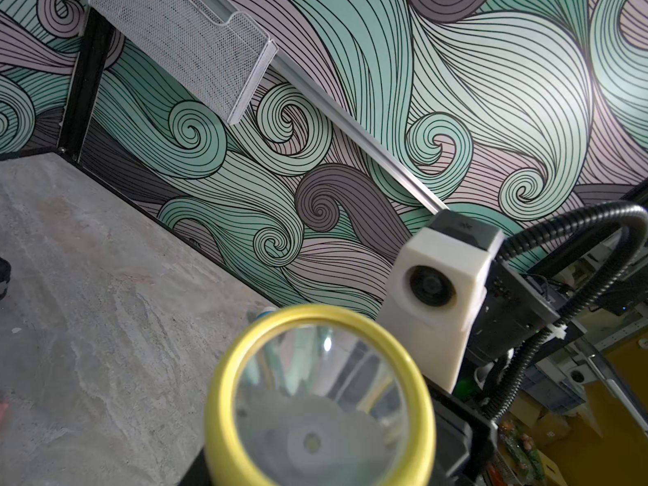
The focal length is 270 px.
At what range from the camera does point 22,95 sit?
1.536ft

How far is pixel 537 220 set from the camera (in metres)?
0.639

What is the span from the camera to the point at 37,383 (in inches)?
11.95

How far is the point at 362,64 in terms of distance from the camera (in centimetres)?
53.0

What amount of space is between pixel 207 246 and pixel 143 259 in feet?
0.656

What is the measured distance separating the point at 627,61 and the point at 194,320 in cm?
88.5

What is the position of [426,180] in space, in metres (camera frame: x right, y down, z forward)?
(0.224, -0.127, 0.616)

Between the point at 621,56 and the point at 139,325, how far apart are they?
3.037 ft

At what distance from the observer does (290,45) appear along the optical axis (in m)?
0.522

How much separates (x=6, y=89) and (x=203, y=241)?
0.415 m

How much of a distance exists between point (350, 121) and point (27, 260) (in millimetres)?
571

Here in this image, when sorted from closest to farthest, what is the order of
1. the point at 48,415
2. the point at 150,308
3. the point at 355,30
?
the point at 48,415
the point at 150,308
the point at 355,30

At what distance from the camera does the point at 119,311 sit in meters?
0.419

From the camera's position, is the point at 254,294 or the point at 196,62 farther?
the point at 254,294

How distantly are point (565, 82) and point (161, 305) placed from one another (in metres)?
0.826

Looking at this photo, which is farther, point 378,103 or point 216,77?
point 378,103

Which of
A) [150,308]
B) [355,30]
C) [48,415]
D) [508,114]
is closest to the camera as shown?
[48,415]

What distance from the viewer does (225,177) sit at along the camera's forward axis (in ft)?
2.069

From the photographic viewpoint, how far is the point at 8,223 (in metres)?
0.400

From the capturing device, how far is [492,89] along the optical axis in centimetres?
53.8

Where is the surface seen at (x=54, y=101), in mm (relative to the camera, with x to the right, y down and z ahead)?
(-536, -263, 527)

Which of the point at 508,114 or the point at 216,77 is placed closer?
the point at 216,77

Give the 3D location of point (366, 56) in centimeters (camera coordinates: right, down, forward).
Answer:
(7.8, -32.7, 52.5)
